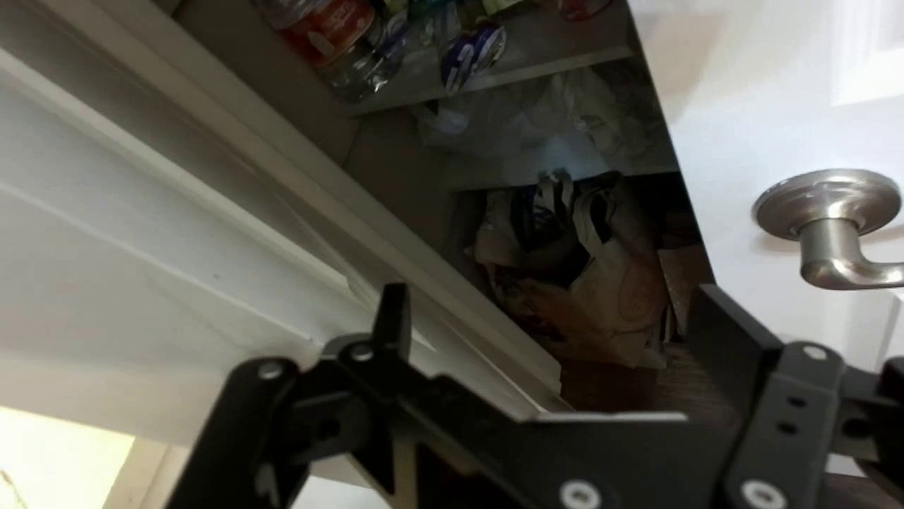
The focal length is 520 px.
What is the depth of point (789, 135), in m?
0.251
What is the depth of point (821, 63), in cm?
21.4
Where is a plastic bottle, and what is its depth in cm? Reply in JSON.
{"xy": [332, 32], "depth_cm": 77.5}
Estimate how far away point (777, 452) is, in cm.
7.8
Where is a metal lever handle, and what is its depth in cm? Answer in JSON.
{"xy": [833, 226], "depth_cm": 27.2}
